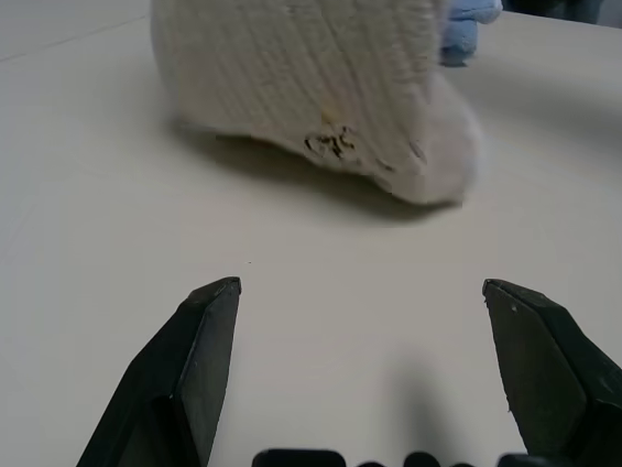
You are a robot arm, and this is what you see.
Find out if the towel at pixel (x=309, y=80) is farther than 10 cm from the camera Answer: yep
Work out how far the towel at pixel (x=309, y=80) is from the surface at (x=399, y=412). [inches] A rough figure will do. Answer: 6 in
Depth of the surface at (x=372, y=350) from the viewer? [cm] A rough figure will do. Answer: 17 cm
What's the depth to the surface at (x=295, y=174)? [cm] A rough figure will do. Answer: 26 cm
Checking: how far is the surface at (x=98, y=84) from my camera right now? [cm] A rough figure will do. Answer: 35 cm
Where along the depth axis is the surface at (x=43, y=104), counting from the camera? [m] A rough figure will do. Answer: 0.32 m
